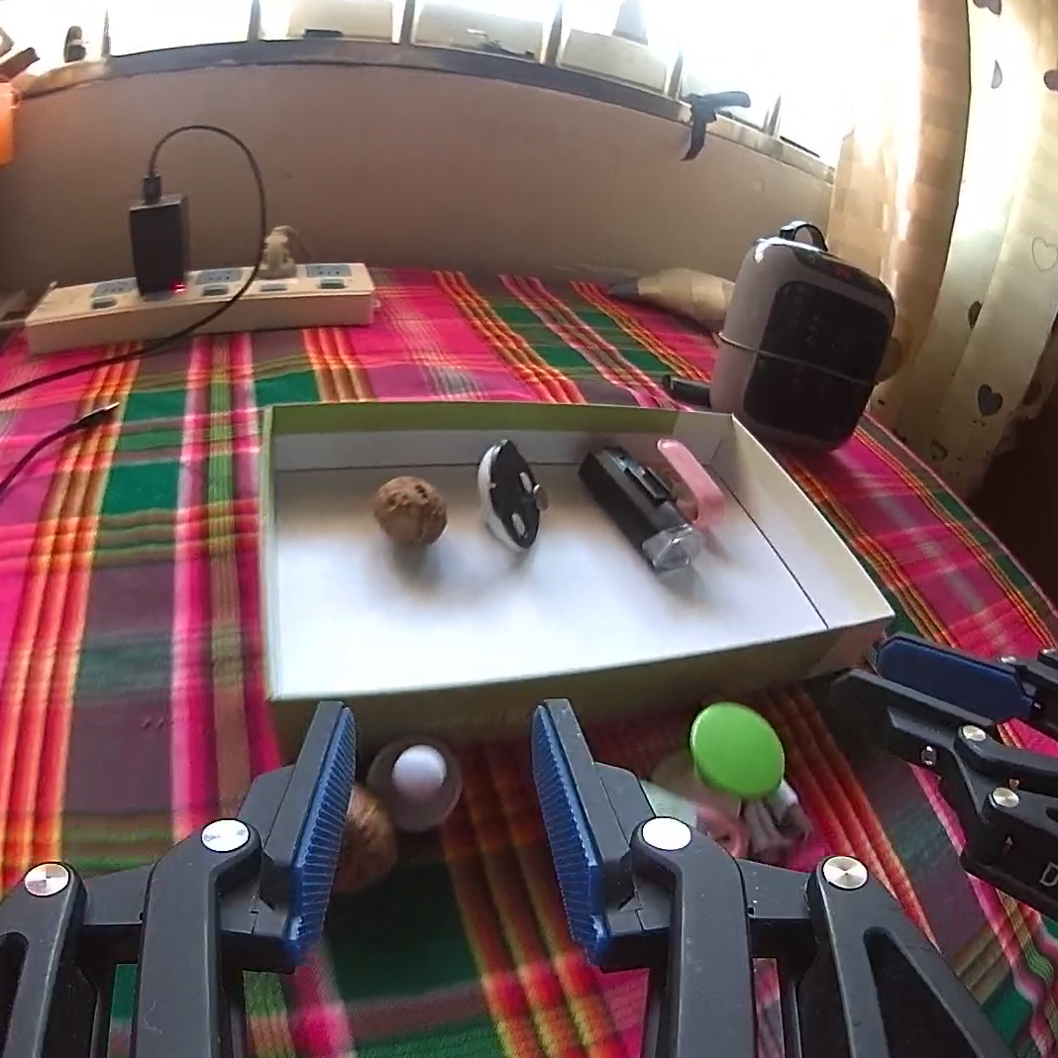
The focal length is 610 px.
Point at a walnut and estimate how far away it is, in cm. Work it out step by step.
Location: (410, 508)
Edges: (373, 511), (446, 511)
Apparent span = 446 - 373 = 73 px
Actual span ~ 2.7 cm
Depth = focal length * actual span / apparent span = 610 * 2.7 / 73 = 22.6 cm
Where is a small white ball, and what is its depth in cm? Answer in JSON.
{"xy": [421, 767], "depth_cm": 14.3}
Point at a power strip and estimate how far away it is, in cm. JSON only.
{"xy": [85, 316], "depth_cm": 33.8}
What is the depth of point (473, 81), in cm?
42.6
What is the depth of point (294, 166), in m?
0.452
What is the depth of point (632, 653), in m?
0.216
